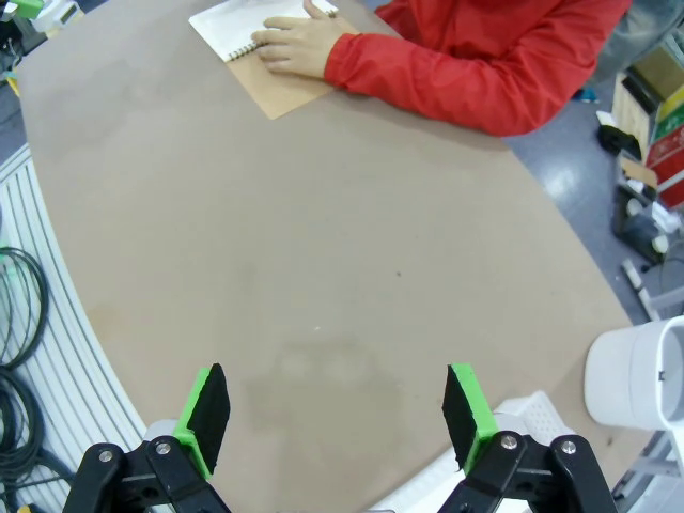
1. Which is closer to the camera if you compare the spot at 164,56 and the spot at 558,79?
the spot at 558,79
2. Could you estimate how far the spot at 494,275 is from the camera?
17.9 in
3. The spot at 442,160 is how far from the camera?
19.3 in
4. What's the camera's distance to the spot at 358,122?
19.4 in
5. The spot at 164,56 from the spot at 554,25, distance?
22.9 in
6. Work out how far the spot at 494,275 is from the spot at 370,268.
6.2 in
